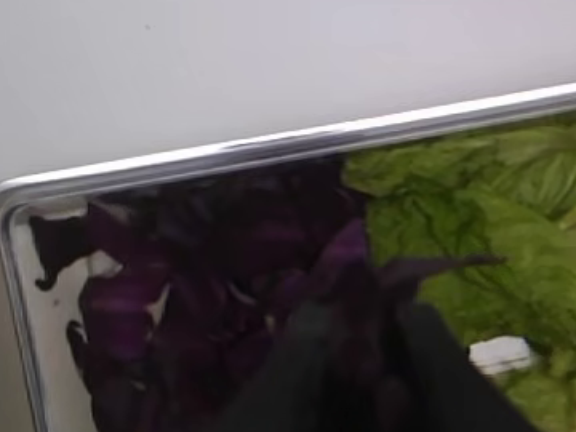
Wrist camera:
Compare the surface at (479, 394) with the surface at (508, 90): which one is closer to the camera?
surface at (479, 394)
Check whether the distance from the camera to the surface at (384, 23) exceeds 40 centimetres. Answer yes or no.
No
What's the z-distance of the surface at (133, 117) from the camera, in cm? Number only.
25.4
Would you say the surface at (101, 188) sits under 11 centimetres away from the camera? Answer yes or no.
No
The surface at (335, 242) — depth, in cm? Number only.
23.2
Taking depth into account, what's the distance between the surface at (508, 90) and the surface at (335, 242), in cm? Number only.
7.8
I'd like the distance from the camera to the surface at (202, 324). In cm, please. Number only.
23.7
